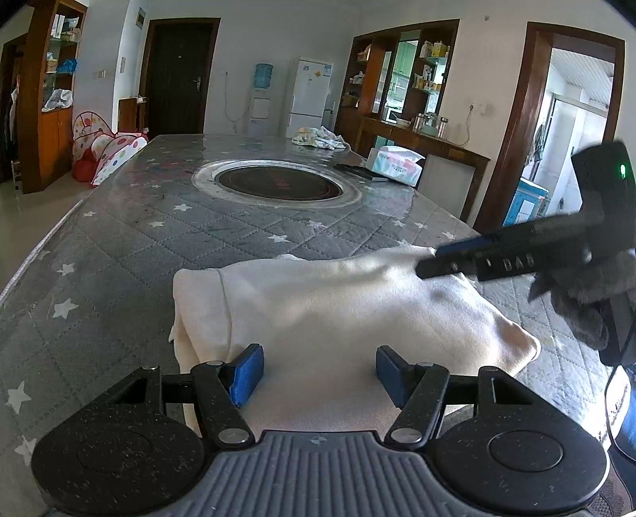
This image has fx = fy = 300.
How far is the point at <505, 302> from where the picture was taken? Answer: 307 millimeters
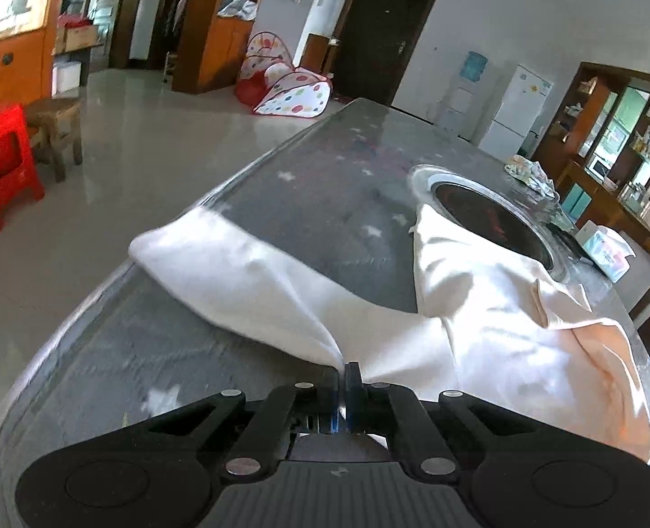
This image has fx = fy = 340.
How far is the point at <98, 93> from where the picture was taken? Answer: 2441 millimeters
